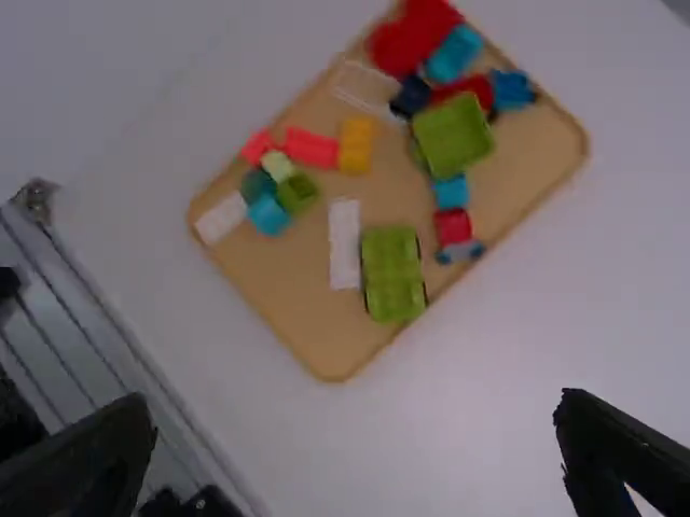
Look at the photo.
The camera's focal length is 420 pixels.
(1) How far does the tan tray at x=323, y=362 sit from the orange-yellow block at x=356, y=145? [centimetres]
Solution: About 23.3 cm apart.
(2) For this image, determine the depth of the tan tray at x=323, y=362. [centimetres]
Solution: 45.3 cm, roughly.
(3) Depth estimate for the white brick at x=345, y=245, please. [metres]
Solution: I'd estimate 0.452 m.
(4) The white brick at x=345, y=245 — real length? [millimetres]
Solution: It measures roughly 98 mm.
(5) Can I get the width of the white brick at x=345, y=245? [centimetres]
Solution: About 3.2 cm.
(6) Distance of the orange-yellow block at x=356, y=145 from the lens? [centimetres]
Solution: About 44.2 cm from the camera.
